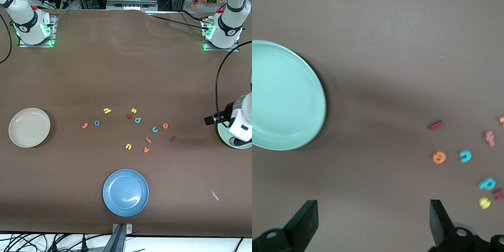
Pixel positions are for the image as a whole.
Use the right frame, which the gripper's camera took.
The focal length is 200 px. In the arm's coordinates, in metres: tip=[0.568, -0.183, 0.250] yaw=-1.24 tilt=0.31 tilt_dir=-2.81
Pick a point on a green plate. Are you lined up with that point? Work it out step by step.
Green plate: at (268, 94)
Where the gripper would land: (381, 110)
Offset right in the image ~ -0.211 m
Offset up in the image ~ 0.036 m
Image right, in the arm's axes = (cos(yaw), sin(yaw)) = (cos(-1.24), sin(-1.24)) = (0.325, -0.946)
Image up, in the arm's axes = (-sin(yaw), cos(yaw)) = (0.946, 0.325)
Move = offset right * image right + offset up * image up = -0.211 * (0.325, -0.946) + 0.036 * (0.946, 0.325) = (-0.035, 0.211) m
Target = tip + move = (0.568, -0.183) + (-0.035, 0.211) = (0.533, 0.028) m
Distance to move = sqrt((-0.035)**2 + 0.211**2) = 0.214 m
Lined up (within 0.02 m)? 0.214 >= 0.02, so no
